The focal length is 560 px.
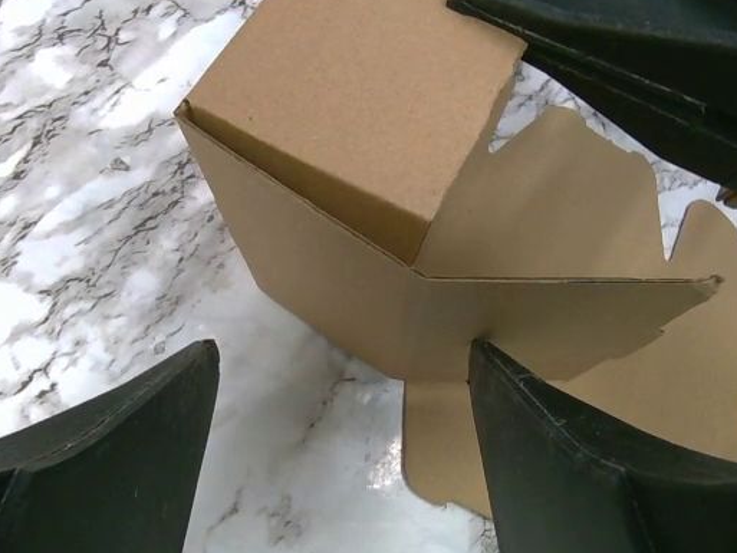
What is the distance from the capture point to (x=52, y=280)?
19.0cm

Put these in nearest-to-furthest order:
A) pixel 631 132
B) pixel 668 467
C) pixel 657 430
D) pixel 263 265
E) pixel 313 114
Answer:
pixel 668 467, pixel 313 114, pixel 631 132, pixel 263 265, pixel 657 430

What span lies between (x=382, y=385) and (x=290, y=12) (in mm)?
133

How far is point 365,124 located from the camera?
0.407 ft

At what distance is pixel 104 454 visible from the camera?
3.39 inches

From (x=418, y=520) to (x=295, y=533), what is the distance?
45mm

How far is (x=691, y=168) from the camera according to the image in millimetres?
146

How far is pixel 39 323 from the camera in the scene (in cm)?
18.5

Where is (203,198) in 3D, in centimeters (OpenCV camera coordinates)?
(-6.2, -2.9, 21.3)

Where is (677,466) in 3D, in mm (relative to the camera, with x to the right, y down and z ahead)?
(39, 24, 70)

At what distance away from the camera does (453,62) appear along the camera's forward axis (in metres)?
0.130

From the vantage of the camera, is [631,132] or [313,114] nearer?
[313,114]

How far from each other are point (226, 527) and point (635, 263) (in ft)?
0.686

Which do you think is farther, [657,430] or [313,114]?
[657,430]

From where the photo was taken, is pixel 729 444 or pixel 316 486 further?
pixel 729 444

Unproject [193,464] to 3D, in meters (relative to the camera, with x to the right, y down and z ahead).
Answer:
(-0.041, 0.044, 0.129)

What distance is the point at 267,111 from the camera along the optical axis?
12.4 centimetres

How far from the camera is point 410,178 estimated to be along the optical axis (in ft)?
0.395

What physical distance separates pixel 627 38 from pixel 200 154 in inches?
3.86

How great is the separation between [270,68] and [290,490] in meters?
0.138

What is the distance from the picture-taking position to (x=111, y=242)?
7.84 inches

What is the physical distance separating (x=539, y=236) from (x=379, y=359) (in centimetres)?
10.2

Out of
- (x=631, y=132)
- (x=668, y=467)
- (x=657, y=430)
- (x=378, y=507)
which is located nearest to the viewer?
(x=668, y=467)
